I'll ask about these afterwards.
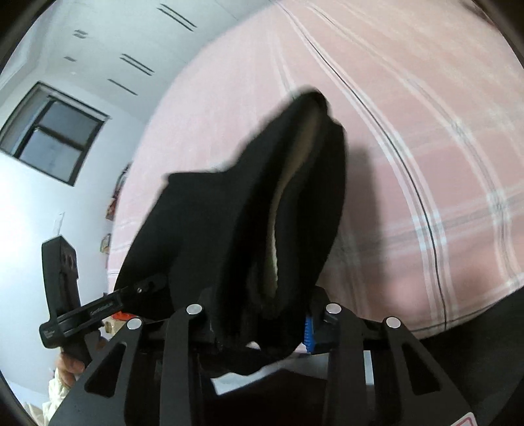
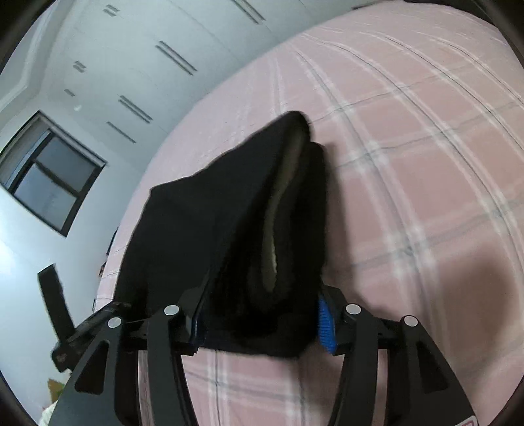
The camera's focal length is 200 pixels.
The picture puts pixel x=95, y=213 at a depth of 171.3cm.
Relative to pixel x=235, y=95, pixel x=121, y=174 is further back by 149.3cm.
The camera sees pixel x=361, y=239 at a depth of 15.2cm.
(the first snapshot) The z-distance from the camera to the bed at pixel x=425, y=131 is 15.0cm.
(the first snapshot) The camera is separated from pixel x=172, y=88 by 101.1cm.
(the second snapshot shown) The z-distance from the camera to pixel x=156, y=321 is 6.7cm.
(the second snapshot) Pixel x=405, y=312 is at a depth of 10.0cm.
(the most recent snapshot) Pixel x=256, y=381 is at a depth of 13.4cm.
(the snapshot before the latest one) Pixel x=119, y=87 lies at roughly 169.0cm from the camera.
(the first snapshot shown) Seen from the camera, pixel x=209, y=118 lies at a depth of 43.4cm.
